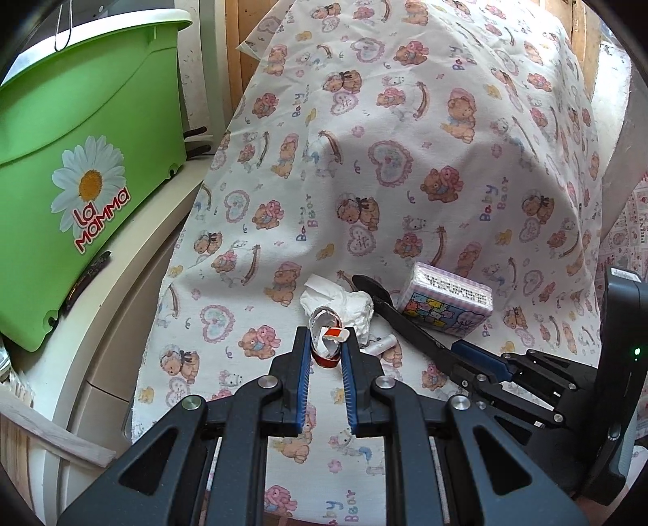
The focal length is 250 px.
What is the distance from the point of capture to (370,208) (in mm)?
194

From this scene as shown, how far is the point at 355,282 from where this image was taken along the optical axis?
8.44 inches

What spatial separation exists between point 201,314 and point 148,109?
0.276 m

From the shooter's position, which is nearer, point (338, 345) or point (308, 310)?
point (338, 345)

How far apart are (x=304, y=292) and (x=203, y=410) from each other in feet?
0.519

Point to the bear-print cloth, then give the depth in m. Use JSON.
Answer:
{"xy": [405, 121], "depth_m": 0.159}

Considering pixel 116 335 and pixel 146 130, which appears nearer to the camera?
pixel 116 335

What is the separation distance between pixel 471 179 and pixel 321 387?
0.195 meters

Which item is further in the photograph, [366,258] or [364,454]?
[366,258]

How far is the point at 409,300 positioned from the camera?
0.599ft

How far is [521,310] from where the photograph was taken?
0.212 metres

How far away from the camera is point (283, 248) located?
204mm

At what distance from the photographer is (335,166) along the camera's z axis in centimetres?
18.6

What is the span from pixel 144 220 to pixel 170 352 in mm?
193

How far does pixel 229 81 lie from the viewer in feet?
0.945

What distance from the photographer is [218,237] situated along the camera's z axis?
23.8 cm

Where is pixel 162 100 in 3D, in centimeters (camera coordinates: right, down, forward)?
(-22.2, -23.5, 23.0)

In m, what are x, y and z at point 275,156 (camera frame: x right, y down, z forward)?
(-0.047, -0.113, 0.226)

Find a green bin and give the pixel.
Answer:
(81, 162)
